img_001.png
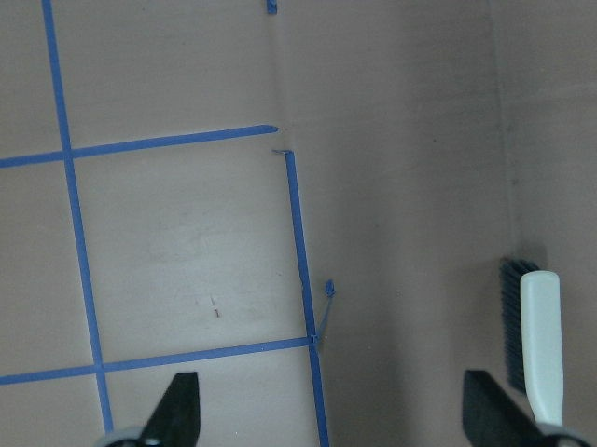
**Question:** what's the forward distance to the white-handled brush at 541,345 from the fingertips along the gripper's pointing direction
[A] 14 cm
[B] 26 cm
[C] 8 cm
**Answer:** B

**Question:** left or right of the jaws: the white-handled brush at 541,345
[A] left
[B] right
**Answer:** B

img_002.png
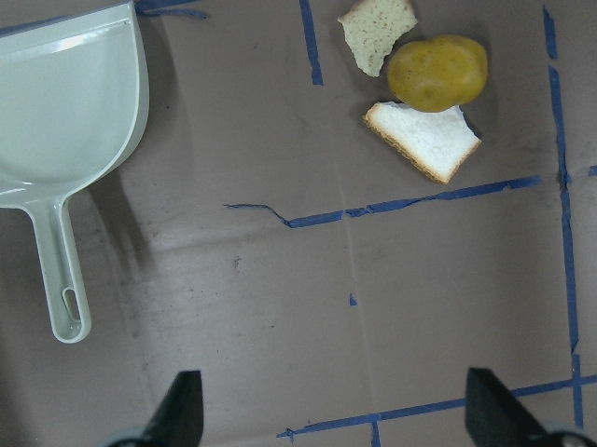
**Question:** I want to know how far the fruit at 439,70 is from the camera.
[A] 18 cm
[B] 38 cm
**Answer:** B

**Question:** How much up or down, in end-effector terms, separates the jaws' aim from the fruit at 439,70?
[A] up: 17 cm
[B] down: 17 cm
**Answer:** A

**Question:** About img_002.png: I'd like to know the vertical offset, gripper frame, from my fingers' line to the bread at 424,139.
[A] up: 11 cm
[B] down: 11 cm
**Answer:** A

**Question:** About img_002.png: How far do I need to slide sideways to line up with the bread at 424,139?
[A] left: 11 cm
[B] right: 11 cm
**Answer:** B

